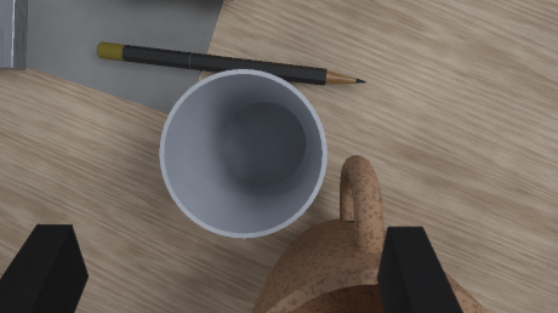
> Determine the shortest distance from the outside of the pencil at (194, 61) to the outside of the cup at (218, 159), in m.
0.011
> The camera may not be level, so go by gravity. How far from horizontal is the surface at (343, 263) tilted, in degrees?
90
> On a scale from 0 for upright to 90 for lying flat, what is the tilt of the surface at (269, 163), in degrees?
90
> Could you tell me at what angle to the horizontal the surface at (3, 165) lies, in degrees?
0
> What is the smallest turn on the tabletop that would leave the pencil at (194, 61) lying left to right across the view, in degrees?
7
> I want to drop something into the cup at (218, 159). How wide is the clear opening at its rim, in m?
0.058
